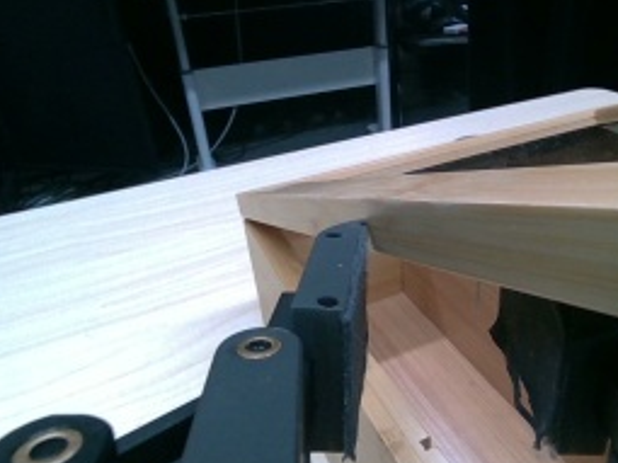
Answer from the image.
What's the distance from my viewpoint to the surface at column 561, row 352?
About 7.3 cm.

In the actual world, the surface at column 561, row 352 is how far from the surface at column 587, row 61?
About 145.2 cm.

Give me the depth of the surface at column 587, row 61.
About 127.0 cm.

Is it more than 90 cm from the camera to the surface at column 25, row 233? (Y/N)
N.

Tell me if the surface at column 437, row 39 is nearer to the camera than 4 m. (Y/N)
Y.

